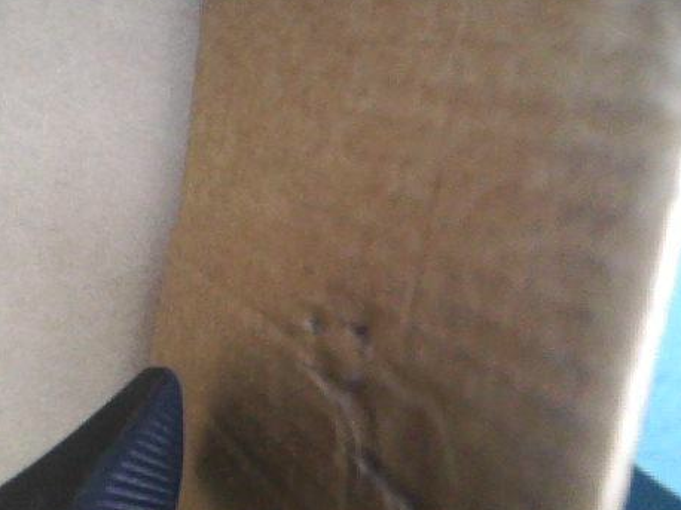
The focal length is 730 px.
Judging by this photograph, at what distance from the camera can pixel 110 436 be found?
9.4 centimetres

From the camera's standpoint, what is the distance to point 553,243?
0.076 metres

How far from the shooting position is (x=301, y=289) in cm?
11.1

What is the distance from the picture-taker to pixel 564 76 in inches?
3.00

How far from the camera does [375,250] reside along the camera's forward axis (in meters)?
0.097

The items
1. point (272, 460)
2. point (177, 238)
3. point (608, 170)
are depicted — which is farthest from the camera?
point (177, 238)

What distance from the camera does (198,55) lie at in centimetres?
15.2

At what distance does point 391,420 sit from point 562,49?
0.157ft

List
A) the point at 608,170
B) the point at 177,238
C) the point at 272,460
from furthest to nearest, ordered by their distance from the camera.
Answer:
the point at 177,238, the point at 272,460, the point at 608,170

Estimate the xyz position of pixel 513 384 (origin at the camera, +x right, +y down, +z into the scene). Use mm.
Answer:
(18, 14, 79)

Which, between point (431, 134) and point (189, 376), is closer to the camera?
point (431, 134)

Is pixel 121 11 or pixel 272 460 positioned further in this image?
pixel 121 11

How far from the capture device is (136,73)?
15.5 cm

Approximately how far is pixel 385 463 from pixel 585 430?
2.9 cm

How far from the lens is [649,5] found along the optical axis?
2.79 inches

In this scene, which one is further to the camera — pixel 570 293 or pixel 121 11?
pixel 121 11

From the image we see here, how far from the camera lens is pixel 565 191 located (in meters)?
0.075

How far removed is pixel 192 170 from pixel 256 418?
55 millimetres

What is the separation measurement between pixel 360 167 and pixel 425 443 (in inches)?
1.48

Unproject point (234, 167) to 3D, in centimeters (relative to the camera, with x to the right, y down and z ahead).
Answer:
(-1.9, -1.6, 13.3)

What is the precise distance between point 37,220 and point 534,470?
0.405 feet

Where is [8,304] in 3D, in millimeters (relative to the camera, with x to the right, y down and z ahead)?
(-74, 11, 163)
